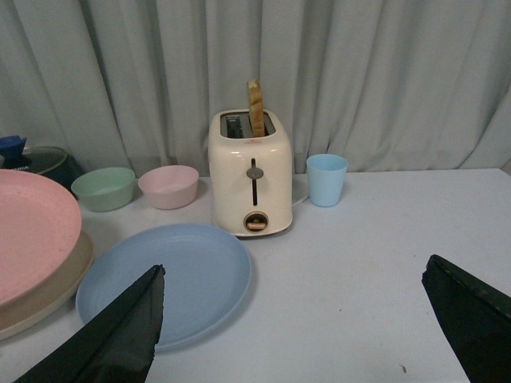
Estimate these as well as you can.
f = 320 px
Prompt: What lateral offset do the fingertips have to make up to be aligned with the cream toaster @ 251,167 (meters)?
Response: left: 0.016 m

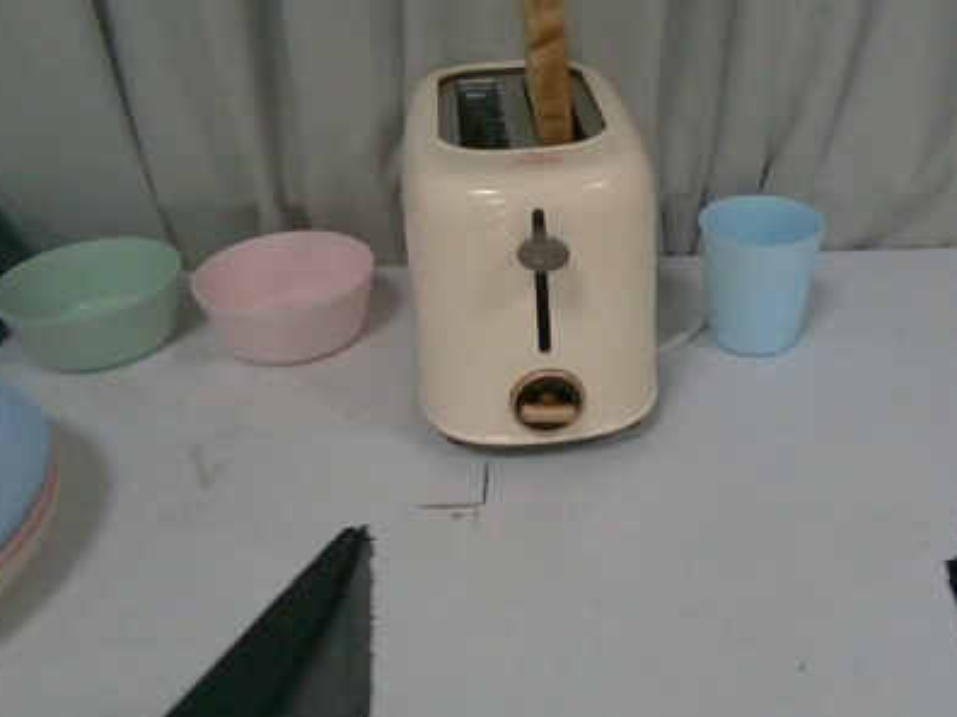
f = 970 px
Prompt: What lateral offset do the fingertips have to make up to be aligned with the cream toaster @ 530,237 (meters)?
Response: left: 0.016 m

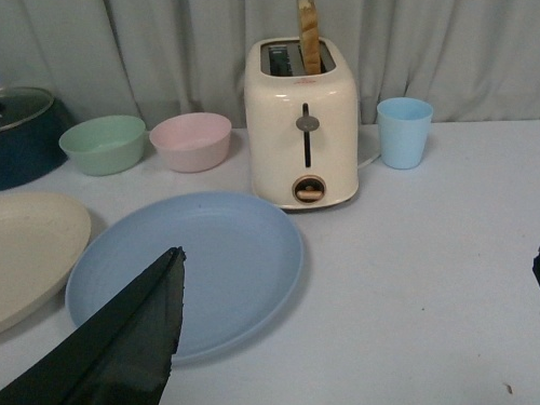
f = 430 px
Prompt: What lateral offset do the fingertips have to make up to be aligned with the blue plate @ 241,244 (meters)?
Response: left: 0.084 m

